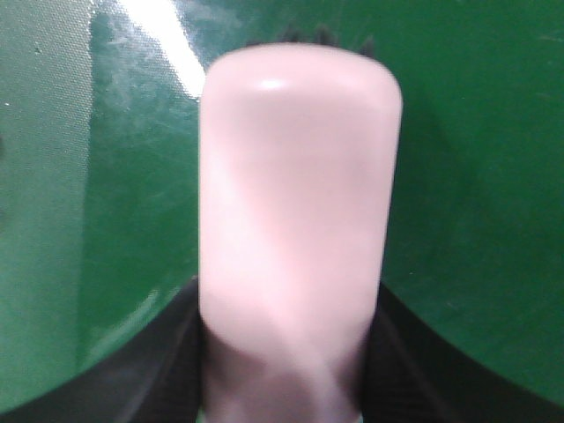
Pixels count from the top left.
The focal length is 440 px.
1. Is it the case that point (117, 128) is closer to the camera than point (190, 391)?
nope
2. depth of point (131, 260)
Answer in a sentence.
From the lens, point (131, 260) is about 22.2 centimeters away.
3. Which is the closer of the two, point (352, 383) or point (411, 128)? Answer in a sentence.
Looking at point (352, 383) and point (411, 128), what sits nearer the lens is point (352, 383).
